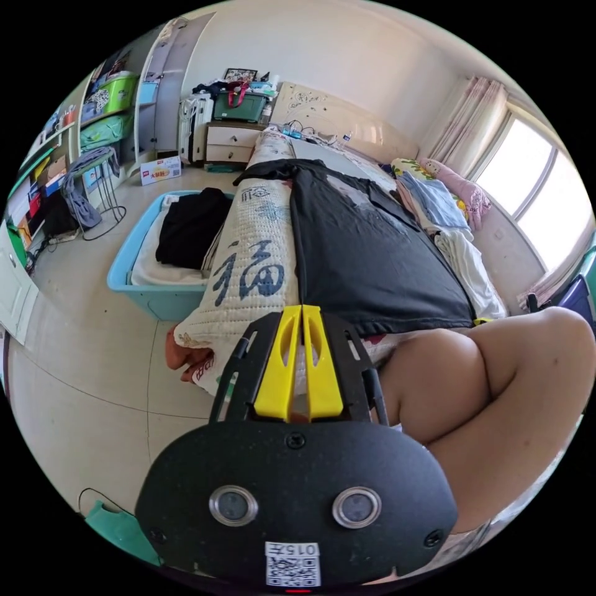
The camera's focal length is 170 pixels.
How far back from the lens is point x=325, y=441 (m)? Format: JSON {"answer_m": 0.044}
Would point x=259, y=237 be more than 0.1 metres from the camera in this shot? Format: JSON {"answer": true}
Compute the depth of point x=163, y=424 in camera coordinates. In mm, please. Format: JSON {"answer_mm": 436}
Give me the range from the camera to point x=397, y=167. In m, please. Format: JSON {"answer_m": 1.499}
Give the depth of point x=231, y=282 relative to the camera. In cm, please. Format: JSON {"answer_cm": 22.1}
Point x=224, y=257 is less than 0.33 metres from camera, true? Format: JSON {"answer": true}
